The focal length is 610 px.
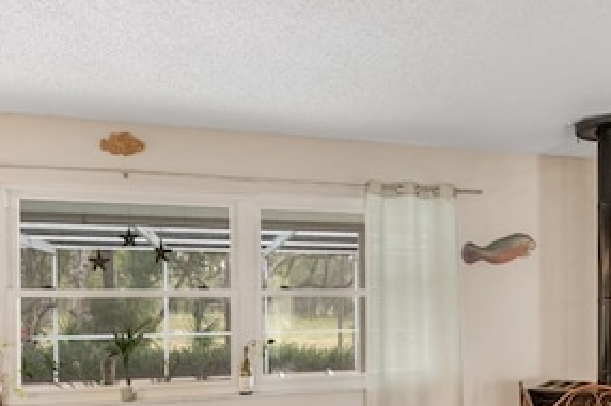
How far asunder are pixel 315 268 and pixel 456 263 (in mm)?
966

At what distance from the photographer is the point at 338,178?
13.7 feet

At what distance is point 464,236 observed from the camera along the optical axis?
166 inches

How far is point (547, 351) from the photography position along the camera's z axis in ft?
13.5

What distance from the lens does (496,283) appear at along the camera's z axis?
164 inches

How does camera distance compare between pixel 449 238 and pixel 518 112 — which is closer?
pixel 518 112

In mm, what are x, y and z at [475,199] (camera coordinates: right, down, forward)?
(1218, -23, 4242)

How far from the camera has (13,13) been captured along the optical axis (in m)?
2.64

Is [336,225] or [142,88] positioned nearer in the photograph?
[142,88]

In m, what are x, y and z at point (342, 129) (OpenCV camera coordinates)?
(0.26, -0.44, 3.94)

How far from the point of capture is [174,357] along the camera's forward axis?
4.02 meters

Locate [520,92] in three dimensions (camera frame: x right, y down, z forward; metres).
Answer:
(1.11, -0.56, 3.09)

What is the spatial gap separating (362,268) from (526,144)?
1407 millimetres

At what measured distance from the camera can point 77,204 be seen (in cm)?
406

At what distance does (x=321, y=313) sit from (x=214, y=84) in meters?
1.68

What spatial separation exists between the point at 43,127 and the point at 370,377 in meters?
2.43

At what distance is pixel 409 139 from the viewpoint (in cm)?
410

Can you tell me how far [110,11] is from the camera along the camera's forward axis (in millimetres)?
2561

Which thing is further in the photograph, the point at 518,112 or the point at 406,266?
the point at 406,266

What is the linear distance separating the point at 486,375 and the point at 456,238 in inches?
39.8

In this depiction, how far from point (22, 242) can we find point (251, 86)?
176cm
